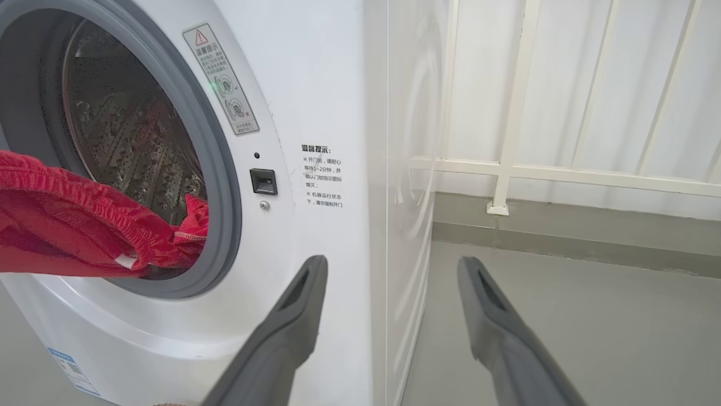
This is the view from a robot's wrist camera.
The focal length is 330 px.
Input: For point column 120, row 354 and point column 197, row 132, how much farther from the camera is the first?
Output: Approx. 7.1 inches.
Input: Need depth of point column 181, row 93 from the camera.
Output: Approx. 11.2 inches.
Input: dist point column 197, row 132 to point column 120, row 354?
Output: Approx. 15.7 inches.
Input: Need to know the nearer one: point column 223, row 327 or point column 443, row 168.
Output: Point column 223, row 327.
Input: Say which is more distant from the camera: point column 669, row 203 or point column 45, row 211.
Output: Point column 669, row 203.
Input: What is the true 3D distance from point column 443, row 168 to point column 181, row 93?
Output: Approx. 41.0 inches.
